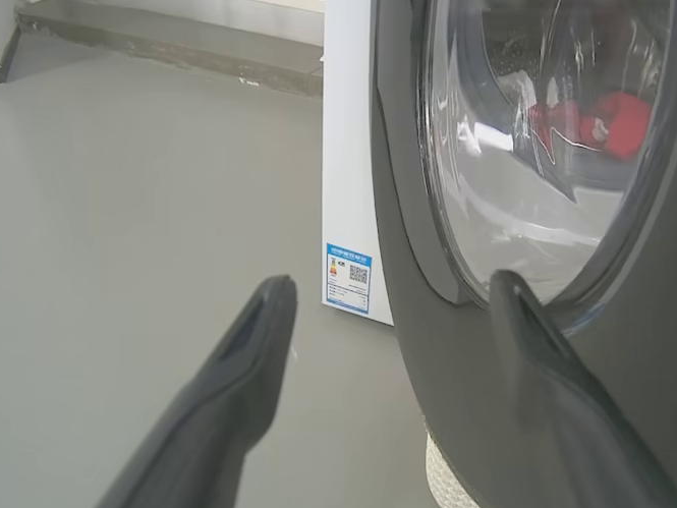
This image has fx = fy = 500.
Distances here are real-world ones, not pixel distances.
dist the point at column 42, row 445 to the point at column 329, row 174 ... 41.3 cm
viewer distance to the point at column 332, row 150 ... 58.5 cm
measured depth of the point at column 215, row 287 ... 75.2 cm
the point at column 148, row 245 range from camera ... 81.2 cm
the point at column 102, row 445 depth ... 55.5 cm
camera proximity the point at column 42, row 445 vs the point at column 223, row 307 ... The point at column 42, row 445
